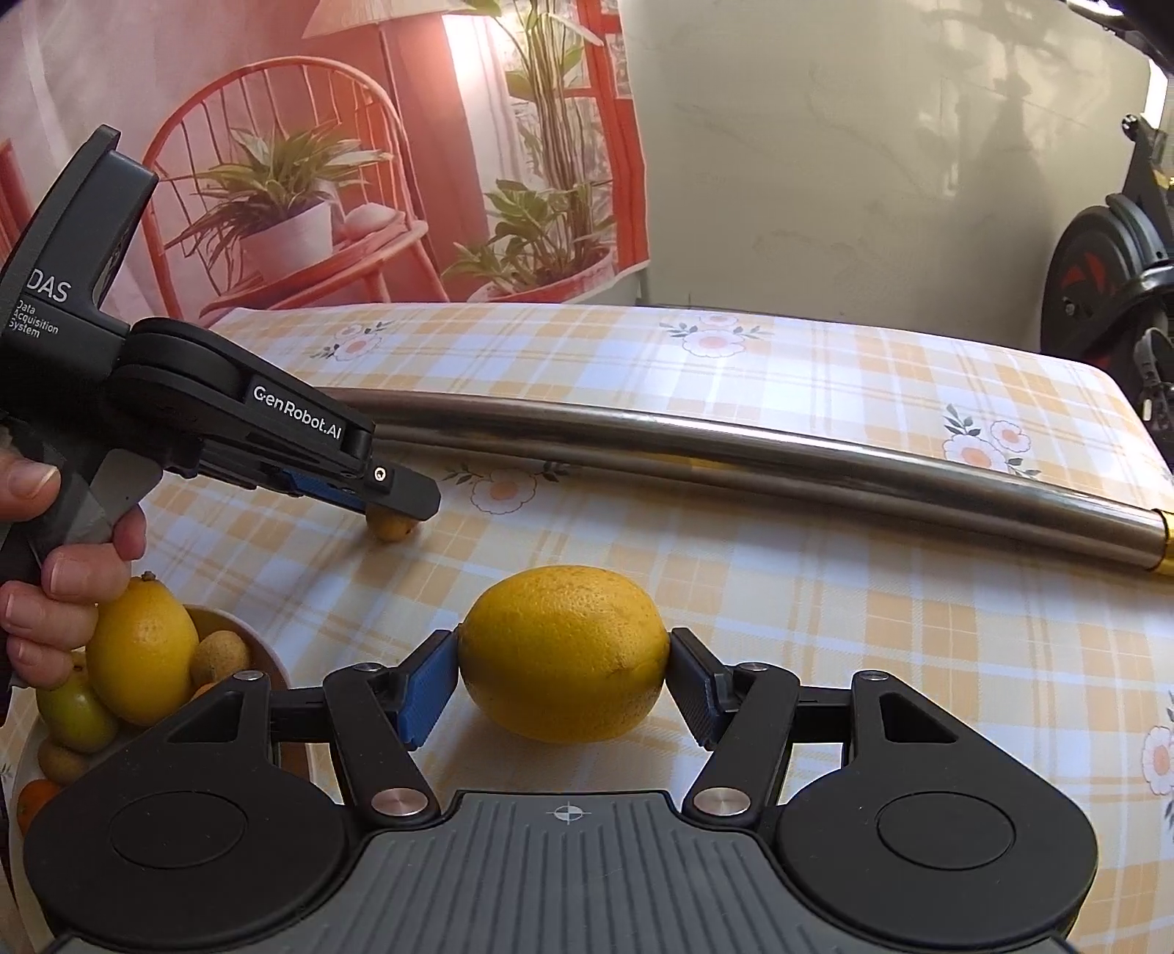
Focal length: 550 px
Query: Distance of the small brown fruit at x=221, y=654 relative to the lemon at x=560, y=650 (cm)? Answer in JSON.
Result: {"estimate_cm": 14.5}
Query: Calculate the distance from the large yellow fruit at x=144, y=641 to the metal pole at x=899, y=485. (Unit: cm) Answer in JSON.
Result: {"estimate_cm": 30.5}
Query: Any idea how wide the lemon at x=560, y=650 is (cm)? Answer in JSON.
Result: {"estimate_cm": 5.1}
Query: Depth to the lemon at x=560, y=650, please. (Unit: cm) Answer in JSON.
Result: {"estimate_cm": 12.0}
